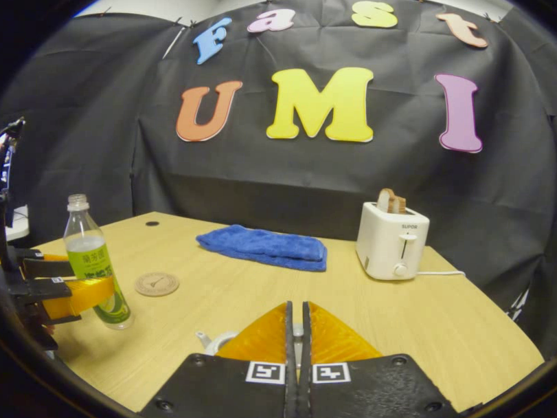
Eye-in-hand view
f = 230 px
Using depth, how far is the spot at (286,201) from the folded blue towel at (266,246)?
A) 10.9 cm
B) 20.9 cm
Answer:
B
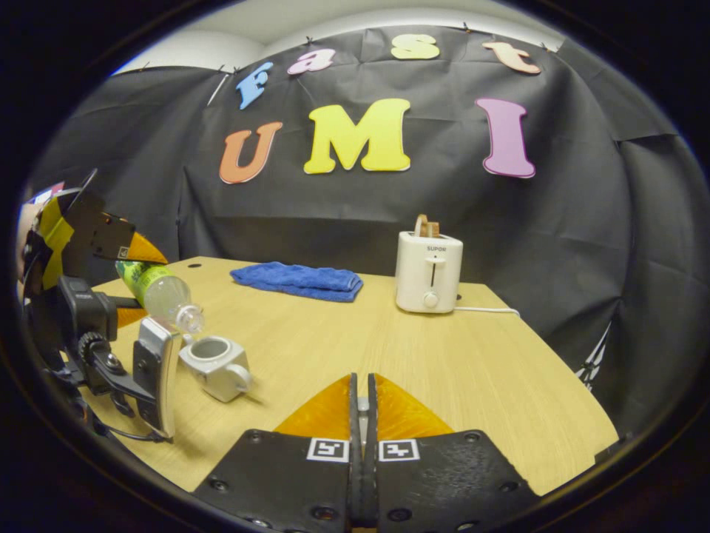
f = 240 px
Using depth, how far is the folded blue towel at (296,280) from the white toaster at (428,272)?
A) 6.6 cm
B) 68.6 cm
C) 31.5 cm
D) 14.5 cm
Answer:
C
